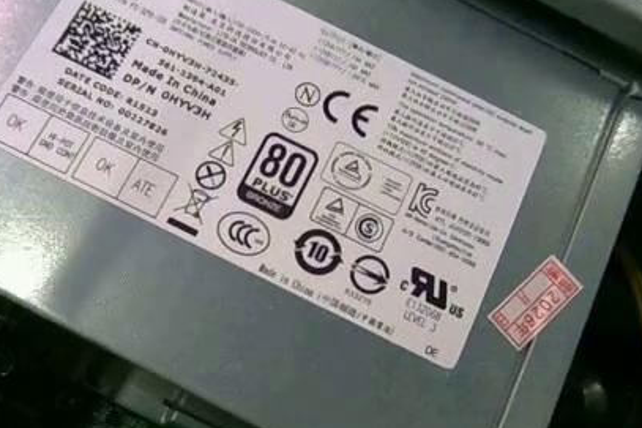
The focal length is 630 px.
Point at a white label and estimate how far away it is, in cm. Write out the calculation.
Position in the image: (270, 139)
Edges: (45, 25), (500, 253)
Apparent size = sqrt((500 - 45)^2 + (253 - 25)^2) = 509 px
Actual size: about 7.8 cm
Distance = focal length * actual size / apparent size = 630 * 7.8 / 509 = 9.7 cm
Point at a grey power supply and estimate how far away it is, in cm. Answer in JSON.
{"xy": [286, 234], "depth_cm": 9.2}
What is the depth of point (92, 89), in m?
0.094
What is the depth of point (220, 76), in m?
0.096
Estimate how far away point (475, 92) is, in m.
0.100
